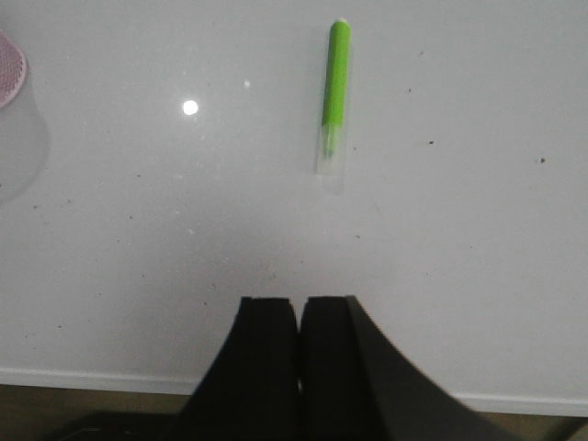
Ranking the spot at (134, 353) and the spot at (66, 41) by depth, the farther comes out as the spot at (66, 41).
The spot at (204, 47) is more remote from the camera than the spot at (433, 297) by 0.066 meters.
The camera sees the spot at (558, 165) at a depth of 0.329 meters.
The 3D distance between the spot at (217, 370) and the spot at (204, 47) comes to 0.334 meters.
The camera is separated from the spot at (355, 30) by 0.368 meters.
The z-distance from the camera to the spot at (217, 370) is 0.085 meters.
